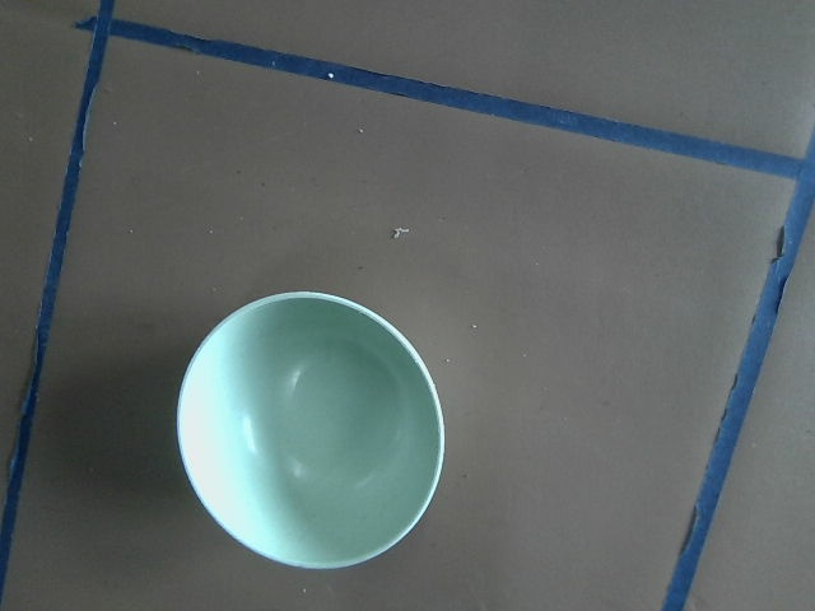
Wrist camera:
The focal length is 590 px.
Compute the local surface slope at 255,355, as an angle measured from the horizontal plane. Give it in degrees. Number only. 56
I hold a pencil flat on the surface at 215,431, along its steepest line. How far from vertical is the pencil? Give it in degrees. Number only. 33
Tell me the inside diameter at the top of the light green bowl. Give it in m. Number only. 0.13
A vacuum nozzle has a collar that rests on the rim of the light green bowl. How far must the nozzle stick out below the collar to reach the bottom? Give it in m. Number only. 0.04
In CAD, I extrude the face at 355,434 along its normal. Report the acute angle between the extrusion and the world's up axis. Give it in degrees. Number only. 2
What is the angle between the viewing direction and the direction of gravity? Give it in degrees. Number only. 12
